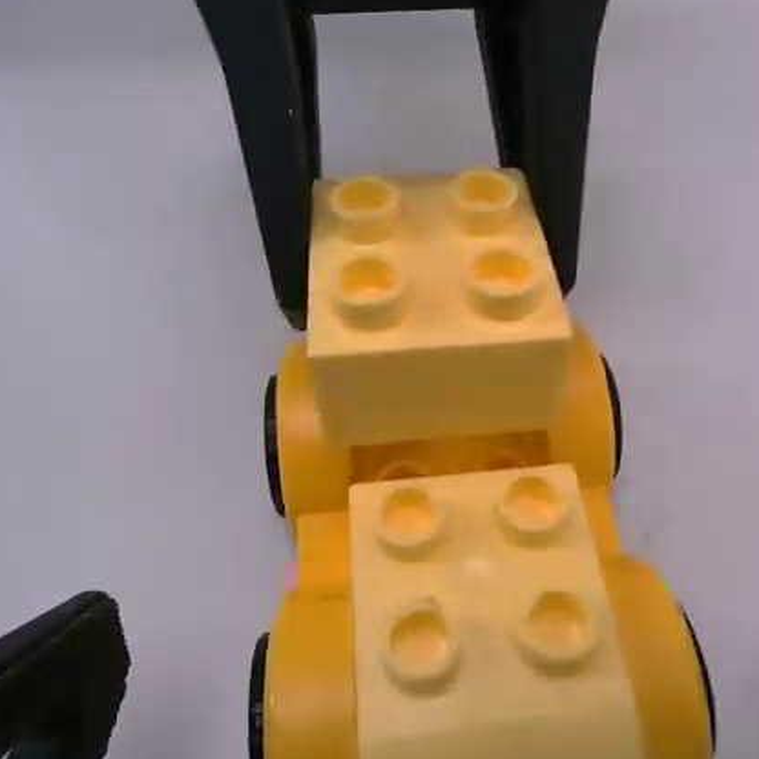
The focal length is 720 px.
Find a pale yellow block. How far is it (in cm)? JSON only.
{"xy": [489, 668], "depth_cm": 8.2}
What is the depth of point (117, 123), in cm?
22.7
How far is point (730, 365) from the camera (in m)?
0.169
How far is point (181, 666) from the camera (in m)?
0.122
